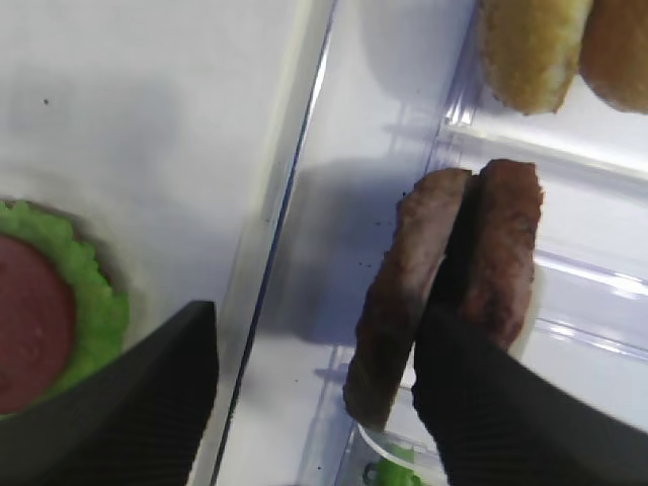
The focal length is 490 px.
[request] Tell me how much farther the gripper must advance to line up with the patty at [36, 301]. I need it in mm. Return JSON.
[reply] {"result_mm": 86}
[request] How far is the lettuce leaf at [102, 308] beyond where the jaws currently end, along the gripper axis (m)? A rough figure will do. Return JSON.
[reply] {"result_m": 0.09}
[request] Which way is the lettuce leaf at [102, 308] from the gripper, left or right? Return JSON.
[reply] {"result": "left"}
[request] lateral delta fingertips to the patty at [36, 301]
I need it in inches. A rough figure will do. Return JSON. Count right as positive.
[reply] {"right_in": -5}
